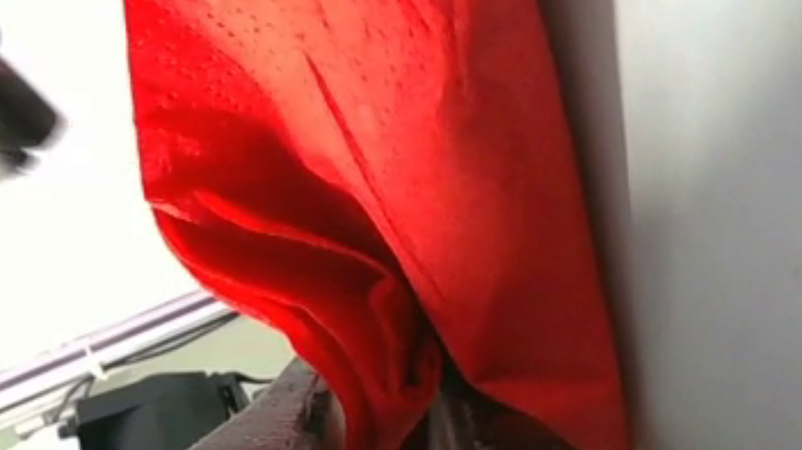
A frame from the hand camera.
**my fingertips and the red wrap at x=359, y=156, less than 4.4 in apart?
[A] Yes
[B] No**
A

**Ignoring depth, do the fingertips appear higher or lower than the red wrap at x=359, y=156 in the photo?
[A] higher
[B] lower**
B

